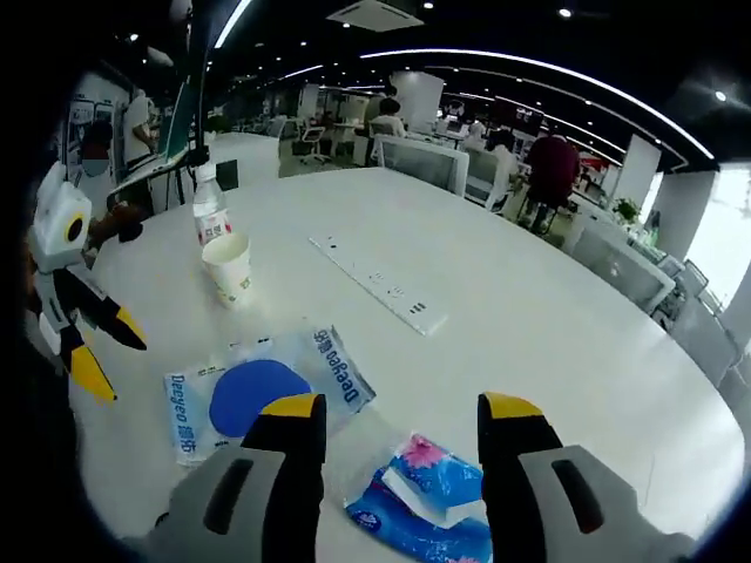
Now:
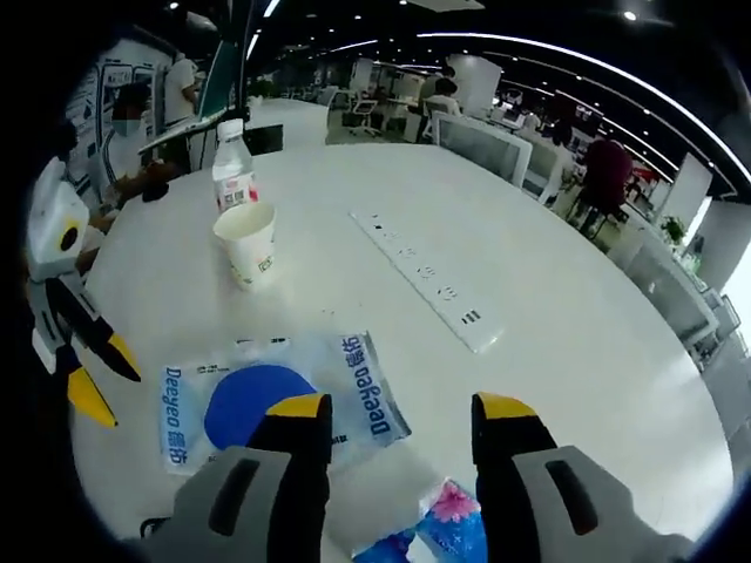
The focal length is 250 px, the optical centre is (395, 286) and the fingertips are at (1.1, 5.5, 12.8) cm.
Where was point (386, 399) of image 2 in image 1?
[353, 372]
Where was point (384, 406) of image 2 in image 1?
[352, 377]
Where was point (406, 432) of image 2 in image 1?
[372, 394]
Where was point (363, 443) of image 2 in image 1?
[339, 411]
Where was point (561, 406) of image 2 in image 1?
[517, 372]
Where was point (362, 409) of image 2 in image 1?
[335, 383]
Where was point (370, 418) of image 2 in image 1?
[342, 388]
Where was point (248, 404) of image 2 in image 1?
[247, 394]
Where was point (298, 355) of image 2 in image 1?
[280, 350]
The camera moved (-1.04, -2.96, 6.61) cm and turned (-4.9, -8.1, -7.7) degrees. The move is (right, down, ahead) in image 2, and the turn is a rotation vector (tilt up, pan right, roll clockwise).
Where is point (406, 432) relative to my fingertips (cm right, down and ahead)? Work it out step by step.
In image 1: (372, 394)
Lens distortion: too large to triangulate
Depth by eye ~ 16.8 cm
Right of the camera ~ 0.9 cm
Down from the camera ~ 11.2 cm
Offset = (right, down, depth) - fingertips = (0.9, 11.2, 16.8) - (1.1, 5.5, 12.8) = (-0.2, 5.7, 4.0) cm
Between the fingers? no
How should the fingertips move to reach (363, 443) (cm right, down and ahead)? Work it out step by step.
In image 1: (339, 411)
Lens distortion: too large to triangulate
Depth by eye ~ 16.7 cm
Right of the camera ~ -2.5 cm
Down from the camera ~ 12.4 cm
Offset = (right, down, depth) - fingertips = (-2.5, 12.4, 16.7) - (1.1, 5.5, 12.8) = (-3.6, 6.9, 3.9) cm
Between the fingers? no
